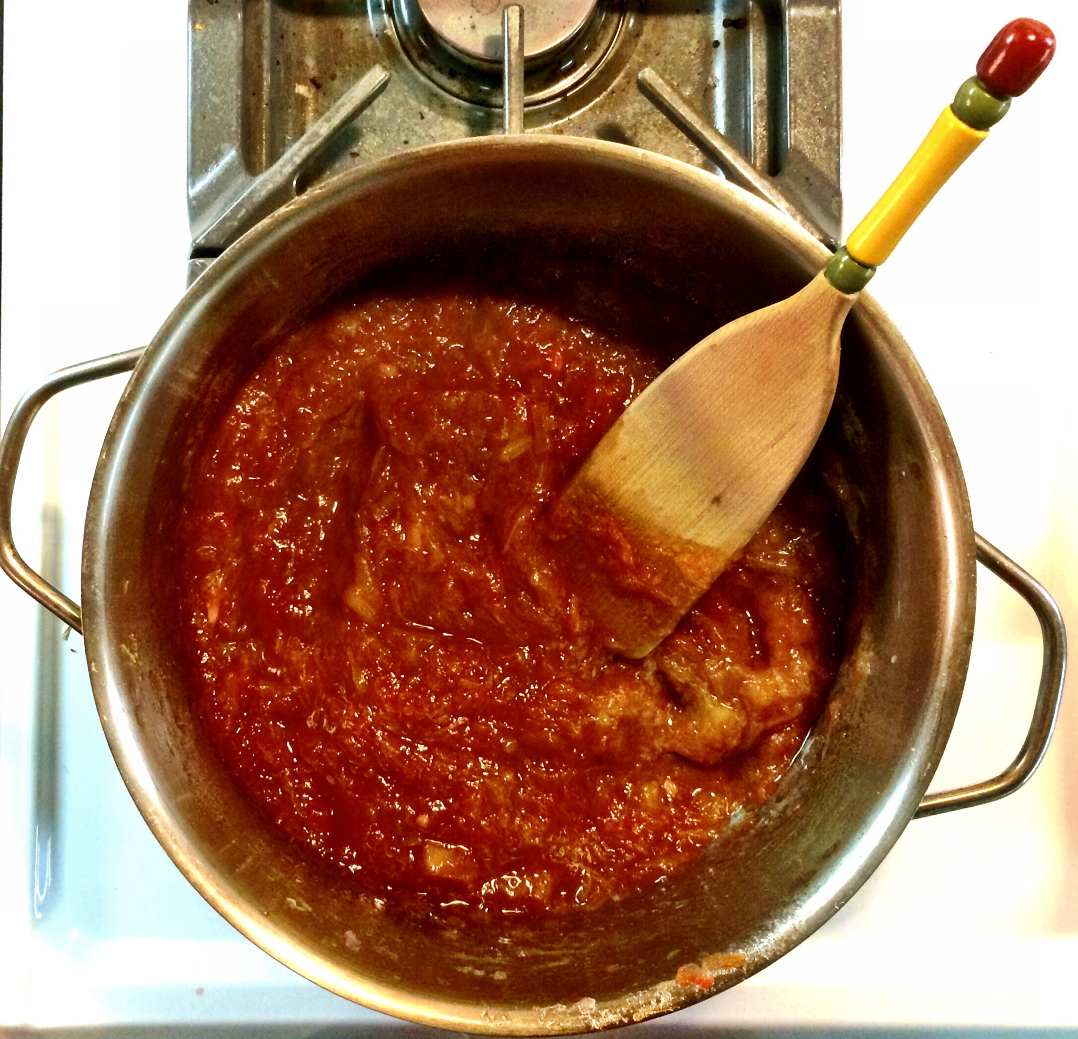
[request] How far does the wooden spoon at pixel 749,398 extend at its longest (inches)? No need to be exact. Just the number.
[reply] 11
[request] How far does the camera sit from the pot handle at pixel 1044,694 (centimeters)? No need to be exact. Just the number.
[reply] 49
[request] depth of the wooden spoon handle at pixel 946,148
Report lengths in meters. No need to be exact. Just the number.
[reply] 0.40
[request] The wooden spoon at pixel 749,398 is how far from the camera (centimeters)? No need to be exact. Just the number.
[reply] 47
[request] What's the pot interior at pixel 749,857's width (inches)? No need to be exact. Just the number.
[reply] 13
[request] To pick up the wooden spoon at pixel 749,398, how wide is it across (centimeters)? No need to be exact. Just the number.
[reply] 6
